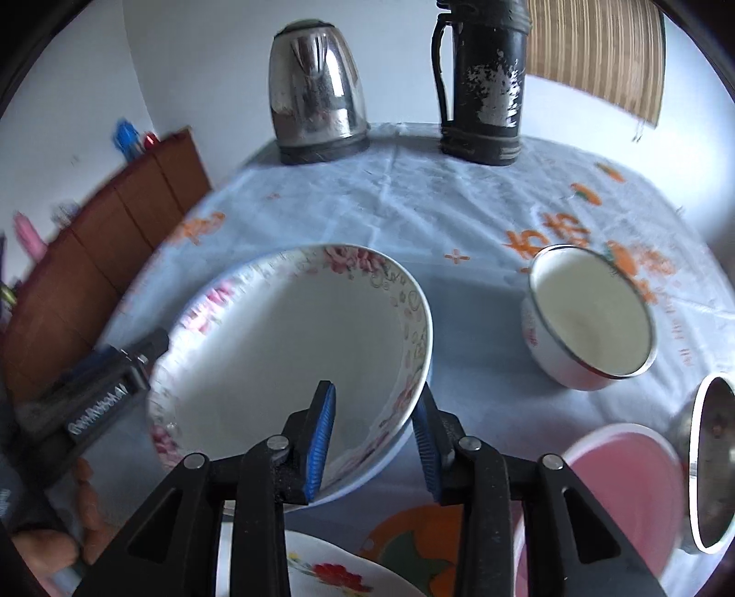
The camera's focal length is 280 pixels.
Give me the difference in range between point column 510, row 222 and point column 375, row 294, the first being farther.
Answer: 3.3 in
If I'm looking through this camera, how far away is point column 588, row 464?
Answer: 3.6 in
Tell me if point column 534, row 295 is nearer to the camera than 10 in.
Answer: yes
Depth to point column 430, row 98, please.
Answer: 47.6 in
